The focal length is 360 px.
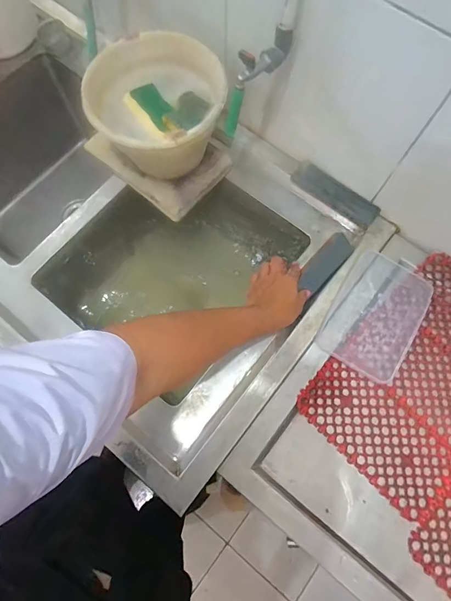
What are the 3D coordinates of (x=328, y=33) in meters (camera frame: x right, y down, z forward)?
(0.162, -0.419, 0.559)

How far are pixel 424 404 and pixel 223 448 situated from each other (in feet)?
1.27

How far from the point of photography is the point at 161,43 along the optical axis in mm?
678

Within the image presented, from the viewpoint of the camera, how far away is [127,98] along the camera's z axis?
685 mm

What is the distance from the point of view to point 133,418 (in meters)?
0.65

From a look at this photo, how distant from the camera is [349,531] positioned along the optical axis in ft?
2.01

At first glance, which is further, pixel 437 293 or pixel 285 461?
pixel 437 293

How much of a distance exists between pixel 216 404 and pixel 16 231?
3.067ft

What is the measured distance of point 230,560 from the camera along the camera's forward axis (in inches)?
52.17

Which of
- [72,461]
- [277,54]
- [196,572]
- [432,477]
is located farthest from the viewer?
[196,572]

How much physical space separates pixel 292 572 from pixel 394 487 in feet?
3.10

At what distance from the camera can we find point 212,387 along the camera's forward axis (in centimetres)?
68.0

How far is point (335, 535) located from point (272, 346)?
33.7cm

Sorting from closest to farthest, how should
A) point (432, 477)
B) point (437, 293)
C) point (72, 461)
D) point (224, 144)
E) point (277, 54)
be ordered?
point (72, 461)
point (277, 54)
point (432, 477)
point (437, 293)
point (224, 144)

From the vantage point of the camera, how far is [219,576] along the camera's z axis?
1.31 m

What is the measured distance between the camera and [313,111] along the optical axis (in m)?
0.69

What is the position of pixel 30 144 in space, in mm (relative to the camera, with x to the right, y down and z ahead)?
(-579, -463, 1061)

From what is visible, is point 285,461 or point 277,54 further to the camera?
point 285,461

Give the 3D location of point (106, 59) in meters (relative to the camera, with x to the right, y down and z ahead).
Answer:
(-0.219, -0.444, 0.659)

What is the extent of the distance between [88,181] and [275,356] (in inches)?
37.11

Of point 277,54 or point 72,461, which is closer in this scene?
point 72,461

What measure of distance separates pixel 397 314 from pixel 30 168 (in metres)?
1.11

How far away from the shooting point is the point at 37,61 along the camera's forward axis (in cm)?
93.0
